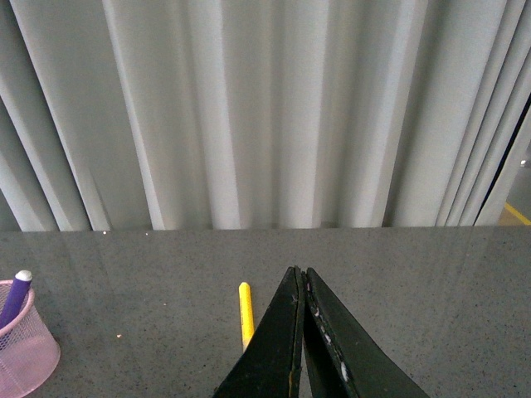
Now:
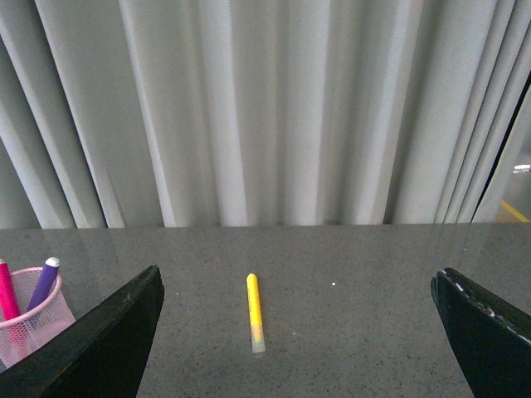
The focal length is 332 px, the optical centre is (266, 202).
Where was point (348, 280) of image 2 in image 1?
[346, 289]
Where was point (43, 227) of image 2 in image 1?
[23, 230]
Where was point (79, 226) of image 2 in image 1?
[61, 229]
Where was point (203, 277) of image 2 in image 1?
[193, 285]
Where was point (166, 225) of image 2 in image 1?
[154, 228]
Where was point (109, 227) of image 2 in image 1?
[94, 230]
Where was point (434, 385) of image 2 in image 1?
out of view
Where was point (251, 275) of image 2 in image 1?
[244, 284]
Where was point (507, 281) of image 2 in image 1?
[513, 290]
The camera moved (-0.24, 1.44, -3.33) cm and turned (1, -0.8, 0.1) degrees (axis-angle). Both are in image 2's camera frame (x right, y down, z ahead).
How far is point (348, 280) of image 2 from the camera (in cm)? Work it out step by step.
Match in image 1: (346, 289)
Lens distortion: small
Corrected for the turn = (346, 289) rotated by (-1, 0.8, -0.1) degrees = (351, 295)
Disparity in y = 295 − 280 = 15 px
Pixels from centre = 295 − 202 = 93 px
Depth = (focal length × move down − pixels from centre × move ahead) / disparity = (332 × 1.44 − 93 × (-3.33)) / 15 = (478.08 − (-309.69)) / 15 = 787.77 / 15 = 52.5 cm
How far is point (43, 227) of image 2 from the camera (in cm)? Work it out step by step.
Match in image 1: (23, 230)
Lens distortion: small
Corrected for the turn = (23, 230) rotated by (-1, 0.8, -0.1) degrees = (30, 236)
Disparity in x = 30 − 43 = -13 px
Pixels from centre = 30 − 266 = -236 px
Depth = (focal length × move right − pixels from centre × move ahead) / disparity = (332 × (-0.24) − (-236) × (-3.33)) / (-13) = (-79.68 − 785.88) / (-13) = -865.56 / (-13) = 66.6 cm
